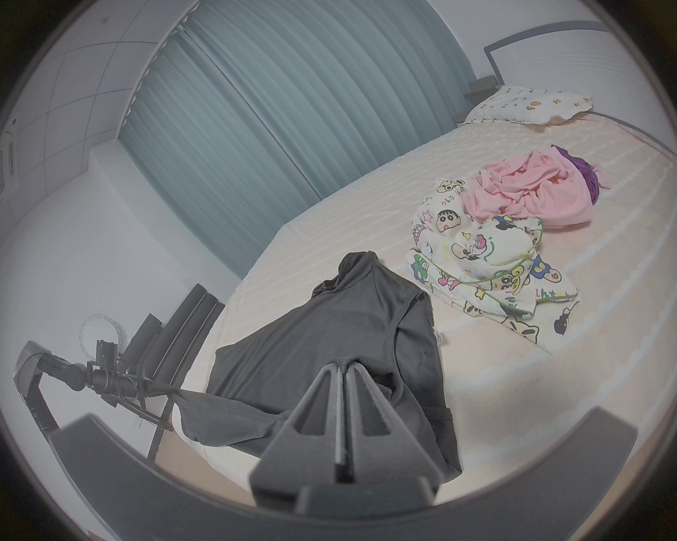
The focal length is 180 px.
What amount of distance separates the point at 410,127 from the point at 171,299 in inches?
114.25

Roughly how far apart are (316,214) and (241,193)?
3.670 feet

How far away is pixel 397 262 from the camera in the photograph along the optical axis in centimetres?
36.1

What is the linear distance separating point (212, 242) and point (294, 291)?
2178mm

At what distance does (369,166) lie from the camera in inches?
55.00

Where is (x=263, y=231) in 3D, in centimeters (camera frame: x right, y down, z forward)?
(-82.3, -43.6, 191.8)

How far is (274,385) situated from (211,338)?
0.559 meters

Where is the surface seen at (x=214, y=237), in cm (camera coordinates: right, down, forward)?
(-154.6, -41.2, 200.1)

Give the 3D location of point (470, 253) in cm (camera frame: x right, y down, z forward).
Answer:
(16.2, -2.1, 19.4)

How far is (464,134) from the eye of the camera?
68.9cm

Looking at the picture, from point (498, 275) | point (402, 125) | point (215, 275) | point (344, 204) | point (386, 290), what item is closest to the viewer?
point (498, 275)

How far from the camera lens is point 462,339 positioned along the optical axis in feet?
0.624

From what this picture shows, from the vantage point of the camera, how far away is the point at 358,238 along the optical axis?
0.527 meters

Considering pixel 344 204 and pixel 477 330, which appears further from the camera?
pixel 344 204

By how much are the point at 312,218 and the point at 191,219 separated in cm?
185.5

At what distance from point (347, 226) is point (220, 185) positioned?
172.3 cm

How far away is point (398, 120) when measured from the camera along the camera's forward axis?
114.2 centimetres

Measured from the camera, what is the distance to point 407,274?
0.322 m

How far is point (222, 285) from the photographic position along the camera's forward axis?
7.182 feet

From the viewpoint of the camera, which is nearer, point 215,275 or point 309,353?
point 309,353

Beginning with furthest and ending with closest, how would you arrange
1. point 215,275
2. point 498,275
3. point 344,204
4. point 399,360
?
point 215,275 > point 344,204 > point 399,360 > point 498,275

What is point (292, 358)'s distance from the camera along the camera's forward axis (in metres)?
0.324
